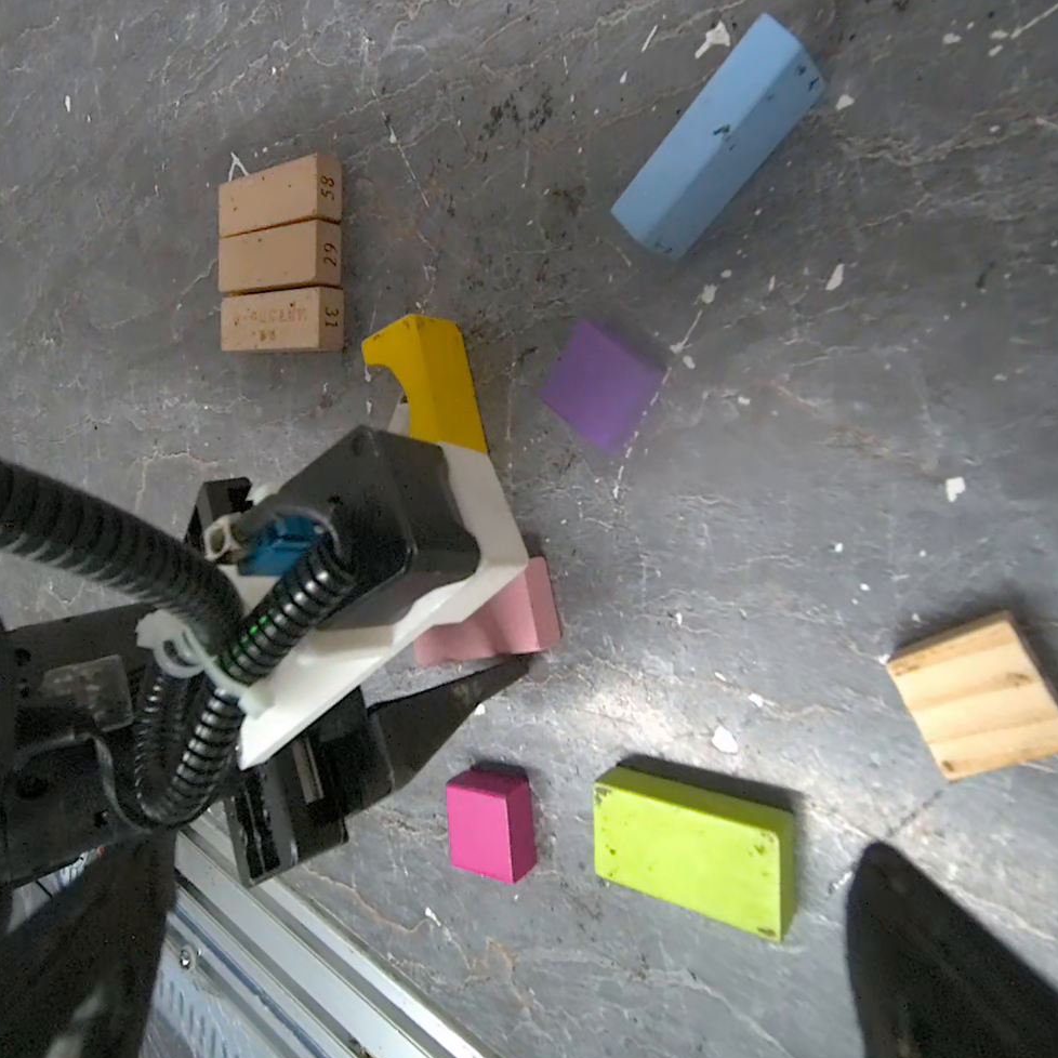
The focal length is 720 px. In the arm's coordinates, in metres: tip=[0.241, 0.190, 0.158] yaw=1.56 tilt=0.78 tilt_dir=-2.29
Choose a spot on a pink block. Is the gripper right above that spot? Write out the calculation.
Pink block: at (489, 797)
Going straight down, the gripper lands at: (803, 646)
Error right in the image: about -0.107 m
Error up in the image: about -0.063 m
Image right, in the arm's axes = (cos(yaw), sin(yaw)) = (cos(1.56), sin(1.56)) = (0.011, 1.000)
Image up, in the arm's axes = (-sin(yaw), cos(yaw)) = (-1.000, 0.011)
Move = error right * image right + error up * image up = -0.107 * (0.011, 1.000) + (-0.063) * (-1.000, 0.011) = (0.062, -0.108) m
New position = tip + move = (0.241, 0.190) + (0.062, -0.108) = (0.303, 0.082) m
Length of the move = sqrt(0.062^2 + (-0.108)^2) = 0.125 m
Lined up (within 0.02 m)? 0.125 >= 0.02, so no
